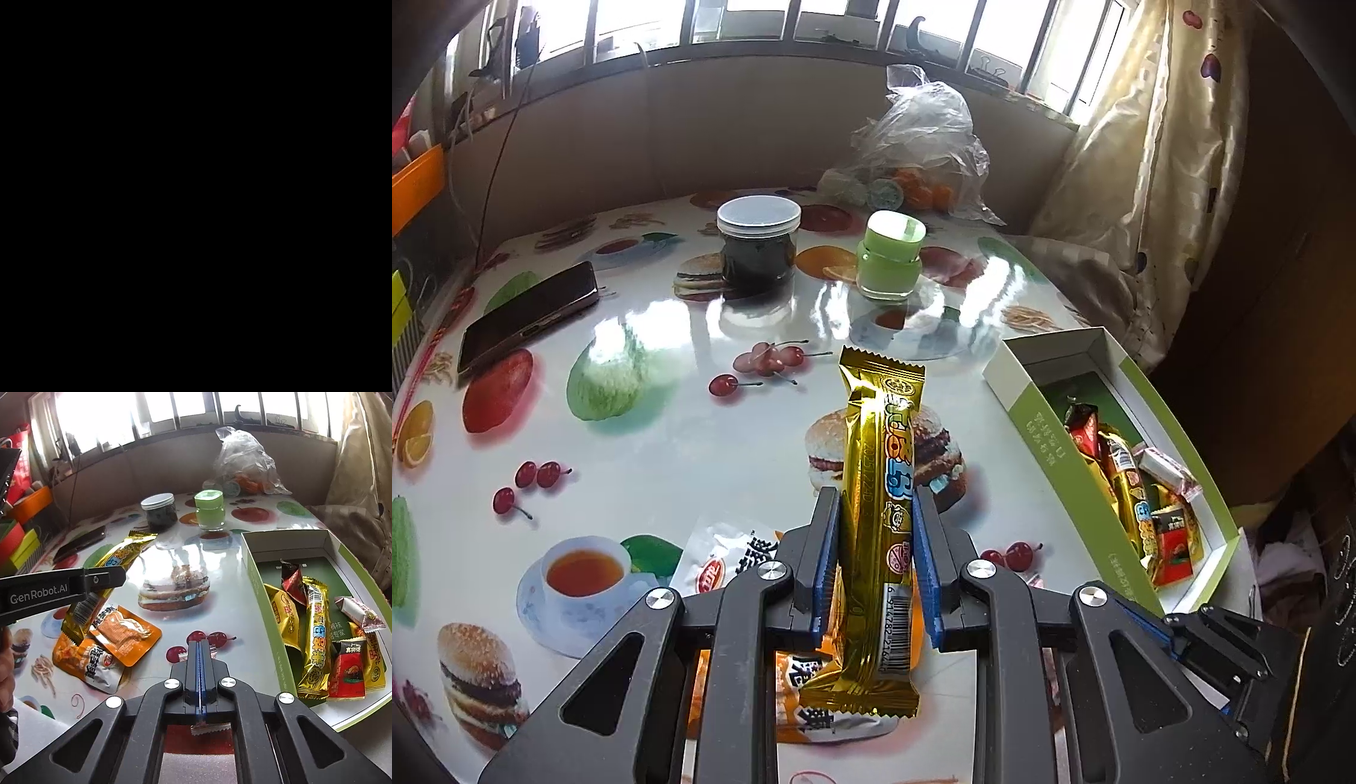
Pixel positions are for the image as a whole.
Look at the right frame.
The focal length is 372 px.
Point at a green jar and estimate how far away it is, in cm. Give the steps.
Location: (891, 256)
Edges: (856, 252), (921, 260)
Apparent span = √((921 - 856)² + (260 - 252)²) = 65 px
Actual span ≈ 5.2 cm
Depth = focal length × actual span / apparent span = 372 × 5.2 / 65 = 29.8 cm
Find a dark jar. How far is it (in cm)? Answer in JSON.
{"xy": [757, 242], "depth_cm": 25.8}
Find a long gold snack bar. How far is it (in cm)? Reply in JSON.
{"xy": [883, 483], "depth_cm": 11.1}
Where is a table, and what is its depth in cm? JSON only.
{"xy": [634, 338], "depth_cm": 23.1}
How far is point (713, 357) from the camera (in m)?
0.234
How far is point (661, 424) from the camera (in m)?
0.196
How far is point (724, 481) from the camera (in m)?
0.185
